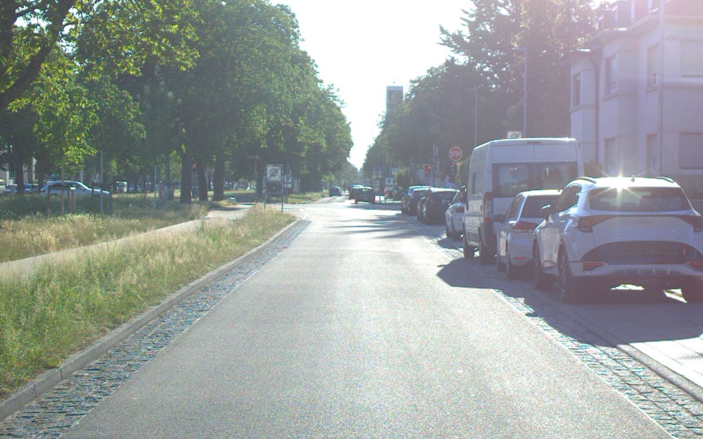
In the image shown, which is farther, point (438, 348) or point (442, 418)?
point (438, 348)

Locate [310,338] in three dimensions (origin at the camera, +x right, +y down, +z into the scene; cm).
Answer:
(-40, 116, 1556)

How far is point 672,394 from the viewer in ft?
39.2

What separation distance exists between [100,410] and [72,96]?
89.5ft

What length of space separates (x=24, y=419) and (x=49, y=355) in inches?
89.8

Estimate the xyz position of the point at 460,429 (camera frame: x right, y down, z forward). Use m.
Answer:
(0.70, 1.34, 10.13)

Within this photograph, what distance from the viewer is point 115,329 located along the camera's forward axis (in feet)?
51.2

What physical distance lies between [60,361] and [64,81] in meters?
26.3

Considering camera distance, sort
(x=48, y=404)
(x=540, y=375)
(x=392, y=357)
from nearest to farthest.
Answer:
(x=48, y=404) → (x=540, y=375) → (x=392, y=357)

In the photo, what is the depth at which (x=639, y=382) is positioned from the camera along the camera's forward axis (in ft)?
42.1

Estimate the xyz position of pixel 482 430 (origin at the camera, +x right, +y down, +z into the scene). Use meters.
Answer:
(0.83, 1.33, 10.02)

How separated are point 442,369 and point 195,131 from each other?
172 ft

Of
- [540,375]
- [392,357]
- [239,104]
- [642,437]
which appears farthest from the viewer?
[239,104]

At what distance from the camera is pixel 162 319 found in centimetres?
1780

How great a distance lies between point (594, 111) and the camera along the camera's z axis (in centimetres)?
6643

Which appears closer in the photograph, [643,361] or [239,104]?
[643,361]

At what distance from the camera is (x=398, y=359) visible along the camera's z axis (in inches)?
545

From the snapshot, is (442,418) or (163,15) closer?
(442,418)

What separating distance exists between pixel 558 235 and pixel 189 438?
13.1m

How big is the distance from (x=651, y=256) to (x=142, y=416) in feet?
35.1

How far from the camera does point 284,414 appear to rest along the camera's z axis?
10.6m

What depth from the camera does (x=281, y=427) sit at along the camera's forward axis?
32.8ft

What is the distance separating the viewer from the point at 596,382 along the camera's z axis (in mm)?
12690
